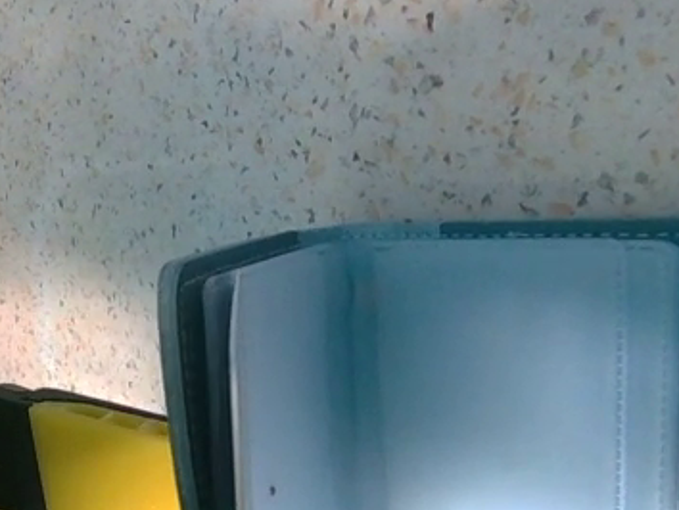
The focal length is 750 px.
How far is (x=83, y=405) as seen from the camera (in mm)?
178

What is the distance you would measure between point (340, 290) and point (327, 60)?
0.199 feet

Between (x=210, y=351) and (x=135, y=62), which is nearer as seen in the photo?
(x=210, y=351)

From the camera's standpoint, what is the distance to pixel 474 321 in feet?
0.46

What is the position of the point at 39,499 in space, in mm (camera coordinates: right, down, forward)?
(-71, 58, 167)

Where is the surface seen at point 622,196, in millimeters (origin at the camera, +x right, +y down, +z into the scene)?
(48, -10, 137)

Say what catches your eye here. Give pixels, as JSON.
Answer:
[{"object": "thin credit card", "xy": [286, 426]}]

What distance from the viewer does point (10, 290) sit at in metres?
0.32

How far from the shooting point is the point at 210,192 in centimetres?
21.3

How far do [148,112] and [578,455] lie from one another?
160 mm

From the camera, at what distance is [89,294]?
27.0 centimetres

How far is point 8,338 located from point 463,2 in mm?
261

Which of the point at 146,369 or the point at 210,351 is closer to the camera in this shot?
the point at 210,351

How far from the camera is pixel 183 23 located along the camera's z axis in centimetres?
21.3

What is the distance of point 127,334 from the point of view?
0.25 m

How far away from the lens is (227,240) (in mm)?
212

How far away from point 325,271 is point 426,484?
0.152 ft

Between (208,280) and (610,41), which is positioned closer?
(208,280)
